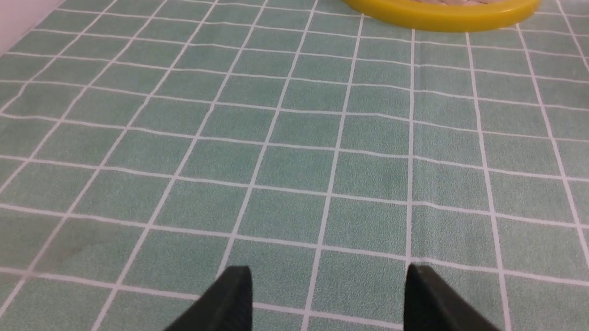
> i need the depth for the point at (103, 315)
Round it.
That's 0.24 m.
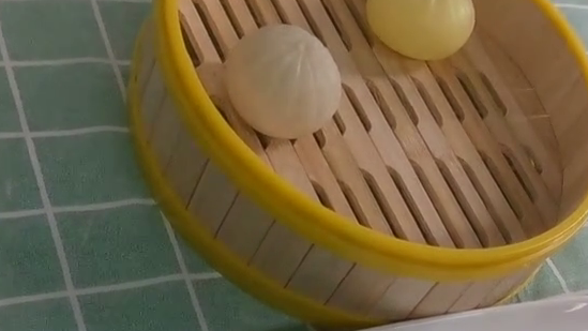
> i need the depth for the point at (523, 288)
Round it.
That's 0.48 m.
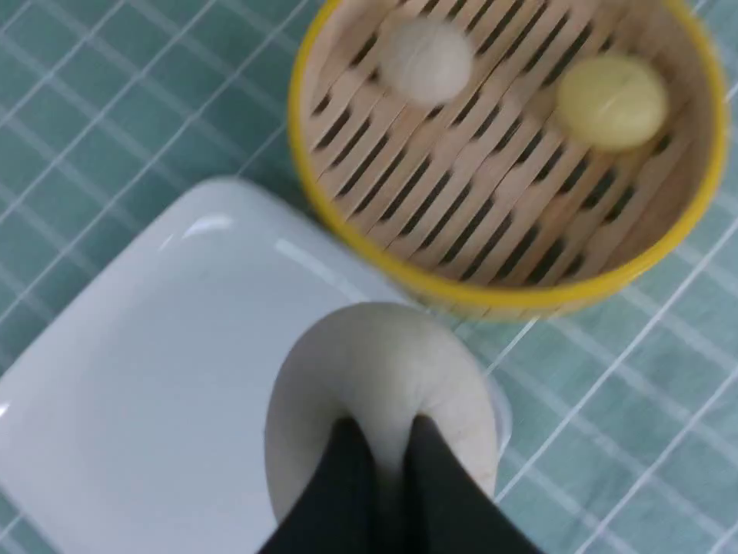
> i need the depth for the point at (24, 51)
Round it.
That's 0.47 m.
